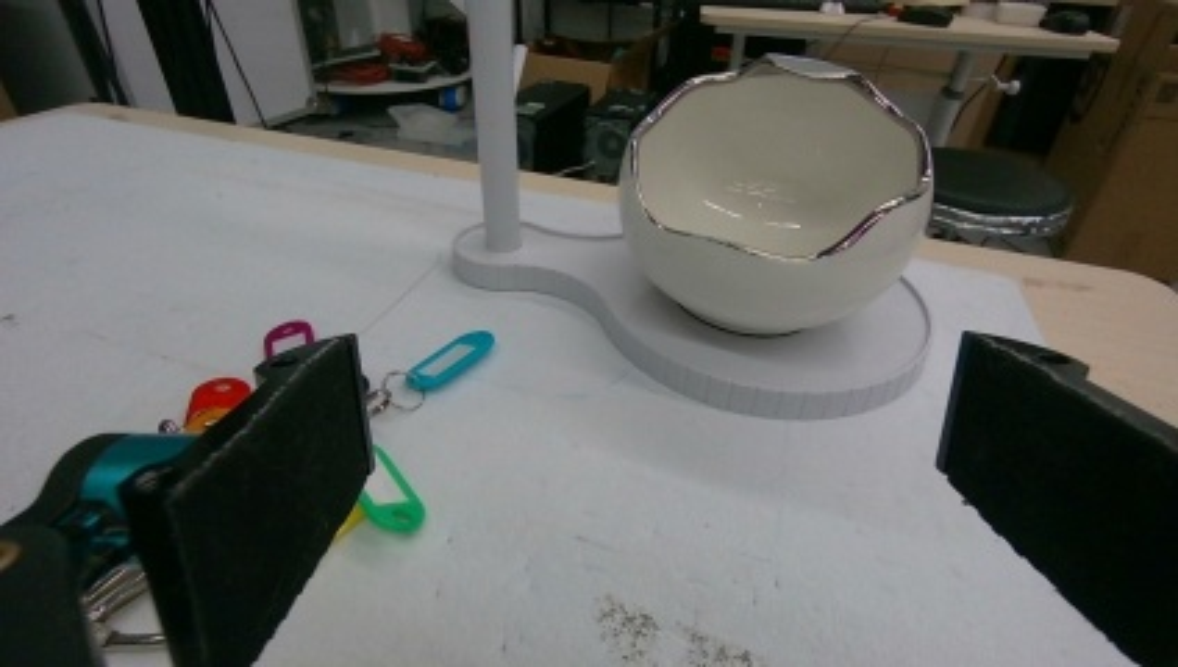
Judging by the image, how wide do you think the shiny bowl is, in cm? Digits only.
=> 12.8
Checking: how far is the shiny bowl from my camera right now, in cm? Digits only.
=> 30.9
